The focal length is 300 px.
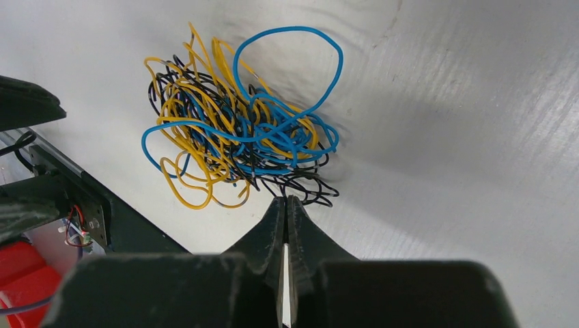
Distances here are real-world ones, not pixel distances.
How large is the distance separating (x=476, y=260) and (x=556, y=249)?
0.099 ft

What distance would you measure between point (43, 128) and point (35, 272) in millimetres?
371

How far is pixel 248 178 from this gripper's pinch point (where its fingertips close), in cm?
3.4

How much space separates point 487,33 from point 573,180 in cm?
6.5

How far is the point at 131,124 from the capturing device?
26.8cm

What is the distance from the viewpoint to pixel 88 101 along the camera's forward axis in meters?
0.300

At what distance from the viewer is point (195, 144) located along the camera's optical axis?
17.1 centimetres

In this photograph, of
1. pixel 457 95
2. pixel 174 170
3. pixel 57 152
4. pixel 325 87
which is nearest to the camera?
pixel 457 95

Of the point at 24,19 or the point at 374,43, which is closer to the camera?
the point at 374,43

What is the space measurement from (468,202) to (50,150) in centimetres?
49.0

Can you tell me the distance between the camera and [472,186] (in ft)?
0.427

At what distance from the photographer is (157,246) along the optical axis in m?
0.307

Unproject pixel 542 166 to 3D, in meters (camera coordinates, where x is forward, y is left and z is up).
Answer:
(0.115, -0.101, -0.001)

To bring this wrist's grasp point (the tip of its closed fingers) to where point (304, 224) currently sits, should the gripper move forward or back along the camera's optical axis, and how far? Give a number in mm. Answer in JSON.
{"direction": "back", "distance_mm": 48}

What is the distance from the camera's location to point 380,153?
0.488 ft

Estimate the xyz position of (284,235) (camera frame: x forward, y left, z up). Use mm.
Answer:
(95, 1, -23)

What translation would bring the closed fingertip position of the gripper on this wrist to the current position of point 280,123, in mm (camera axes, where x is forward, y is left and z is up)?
(7, 2, 40)

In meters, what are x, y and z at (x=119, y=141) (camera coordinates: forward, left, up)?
(0.288, 0.164, 0.023)

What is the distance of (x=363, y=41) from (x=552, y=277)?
0.132 meters

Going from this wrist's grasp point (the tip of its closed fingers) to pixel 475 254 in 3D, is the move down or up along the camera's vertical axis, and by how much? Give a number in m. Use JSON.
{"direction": "down", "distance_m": 0.025}

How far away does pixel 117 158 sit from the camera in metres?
0.301

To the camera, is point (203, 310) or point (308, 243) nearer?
point (203, 310)

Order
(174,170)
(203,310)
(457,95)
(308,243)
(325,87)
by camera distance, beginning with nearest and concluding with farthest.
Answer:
(203,310) → (308,243) → (457,95) → (325,87) → (174,170)

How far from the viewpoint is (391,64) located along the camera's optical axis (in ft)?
0.441

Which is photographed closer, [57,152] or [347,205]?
[347,205]

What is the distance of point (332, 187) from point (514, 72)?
0.319ft

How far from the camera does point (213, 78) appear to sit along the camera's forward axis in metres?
0.171
